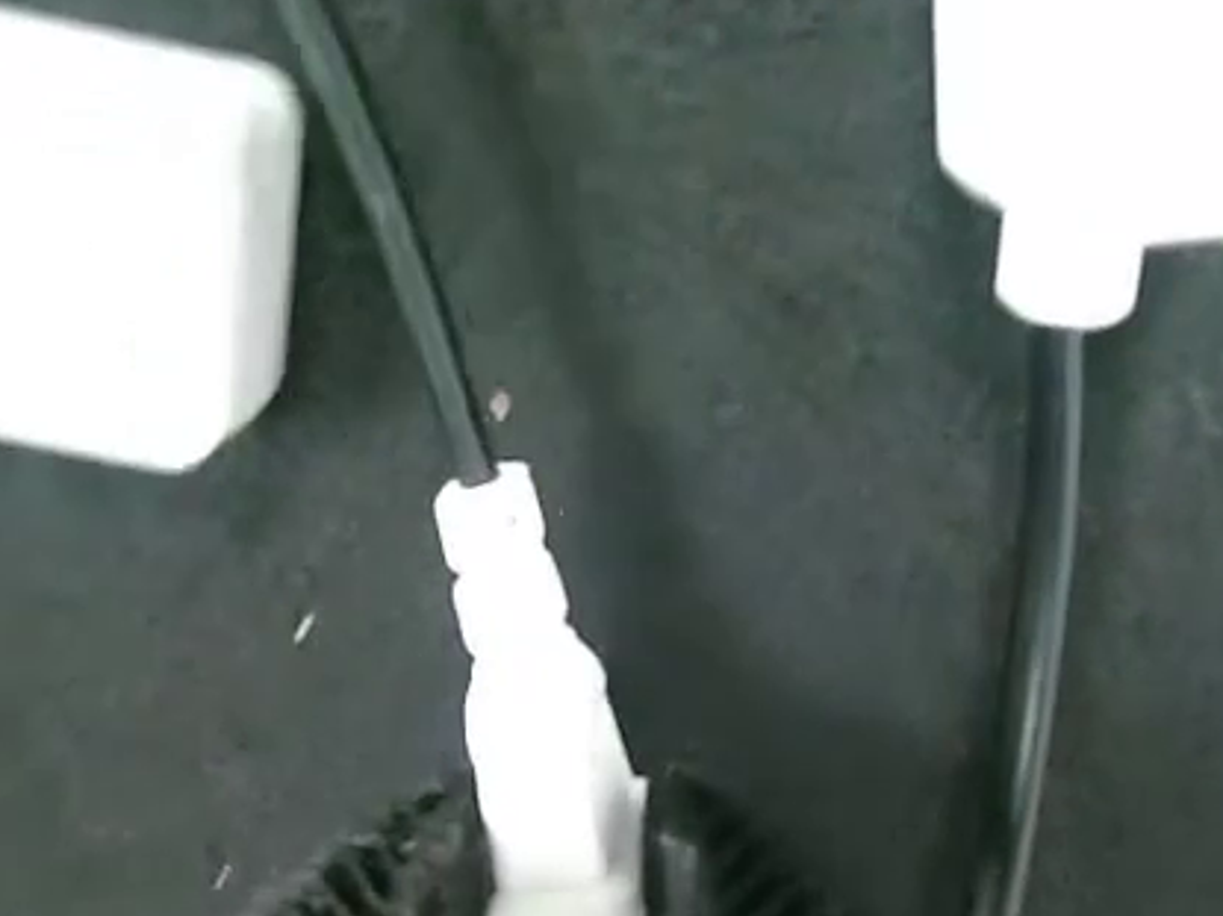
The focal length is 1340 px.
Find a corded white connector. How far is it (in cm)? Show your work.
Pixel: (558, 787)
Edge pixels: (475, 773), (627, 754)
Span in pixels = sqrt((627 - 475)**2 + (773 - 754)**2) = 153 px
Actual span ~ 1.4 cm
Distance from the camera = focal length * actual span / span in pixels = 1340 * 1.4 / 153 = 12.3 cm
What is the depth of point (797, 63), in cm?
11.0
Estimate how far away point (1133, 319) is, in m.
0.12
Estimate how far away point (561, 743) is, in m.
0.12
